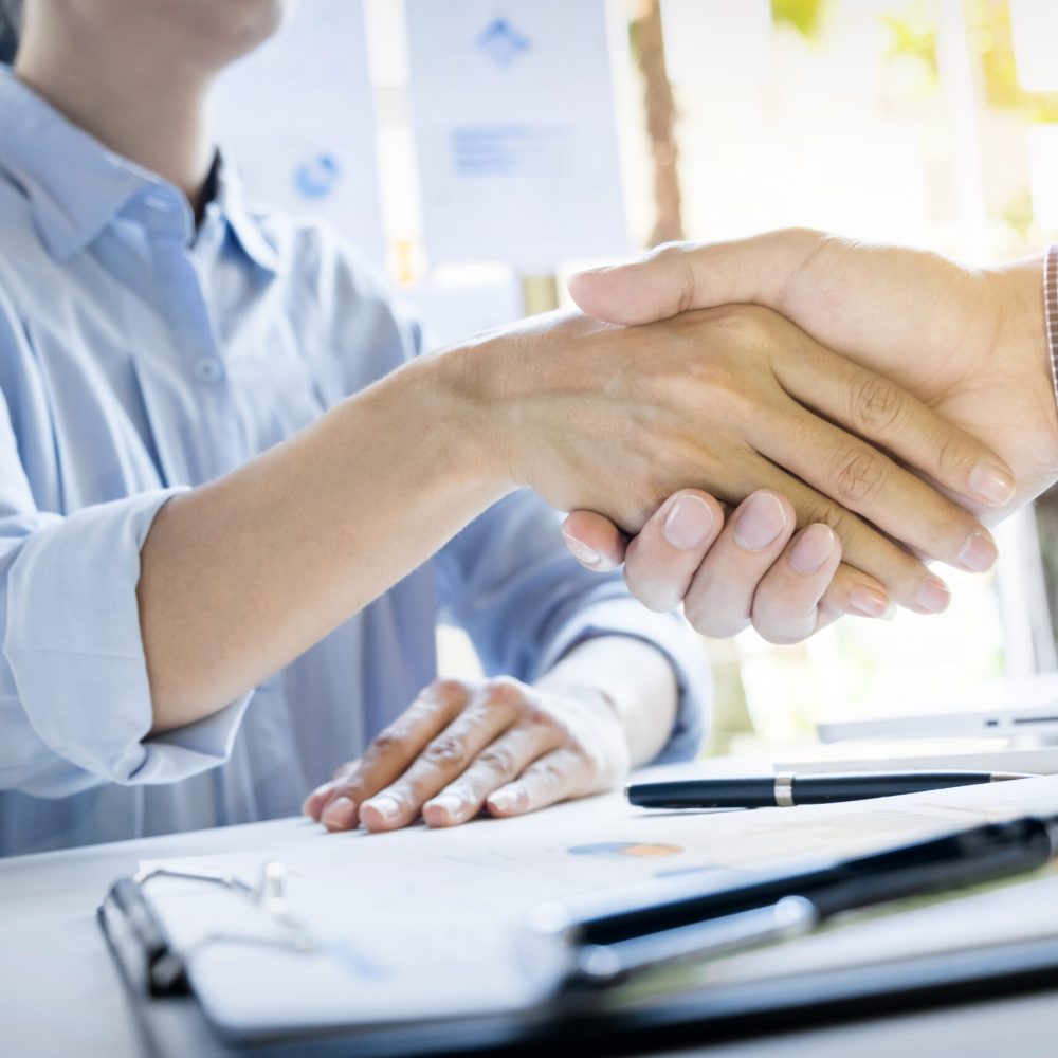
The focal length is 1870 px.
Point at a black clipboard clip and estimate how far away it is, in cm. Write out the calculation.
Location: (152, 934)
Edges: (106, 936), (288, 909)
Apparent span = sqrt((288 - 106)^2 + (936 - 909)^2) = 184 px
Physical span: about 4.8 cm
Distance = focal length * physical span / apparent span = 1870 * 4.8 / 184 = 48.8 cm
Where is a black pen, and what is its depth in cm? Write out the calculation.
Location: (805, 787)
Edges: (627, 797), (1031, 778)
Apparent span = sqrt((1031 - 627)^2 + (797 - 778)^2) = 404 px
Physical span: about 13.8 cm
Distance = focal length * physical span / apparent span = 1870 * 13.8 / 404 = 63.9 cm
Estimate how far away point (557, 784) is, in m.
0.724
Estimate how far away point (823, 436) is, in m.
0.714
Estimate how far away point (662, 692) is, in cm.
88.3
